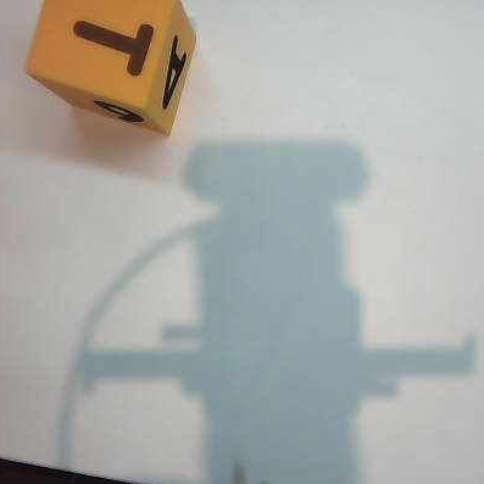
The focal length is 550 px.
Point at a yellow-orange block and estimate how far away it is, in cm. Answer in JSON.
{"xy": [112, 57], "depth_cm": 22.7}
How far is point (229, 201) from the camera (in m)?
0.28
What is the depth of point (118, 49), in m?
0.23
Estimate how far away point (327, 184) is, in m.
0.28
